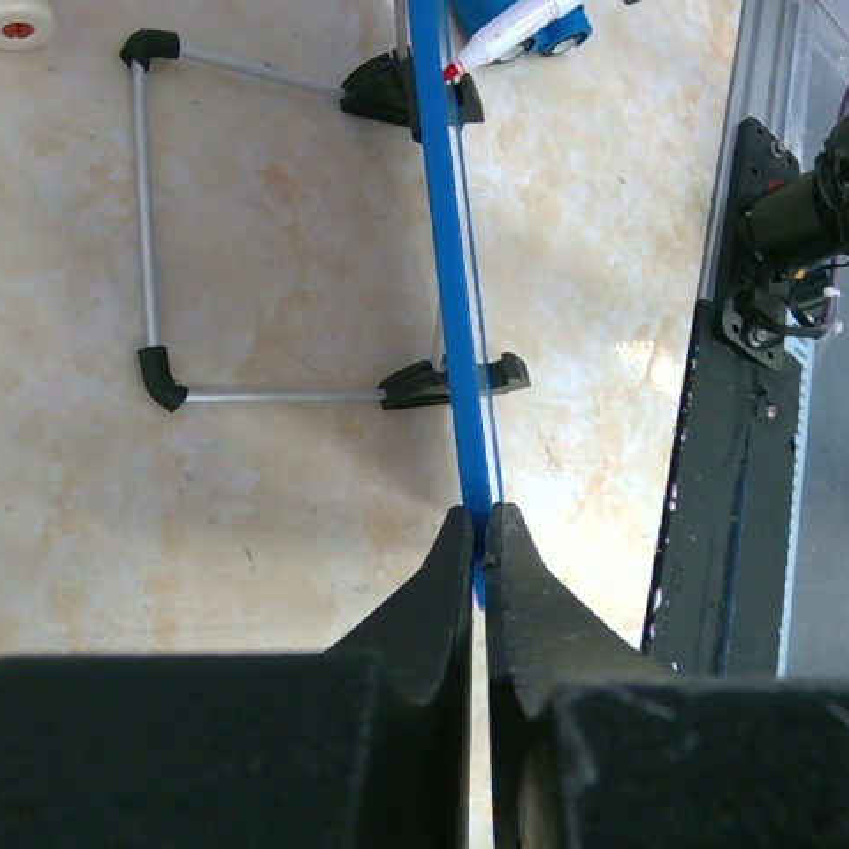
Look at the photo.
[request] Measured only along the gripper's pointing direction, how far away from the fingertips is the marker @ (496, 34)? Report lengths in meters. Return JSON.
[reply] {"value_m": 0.122}
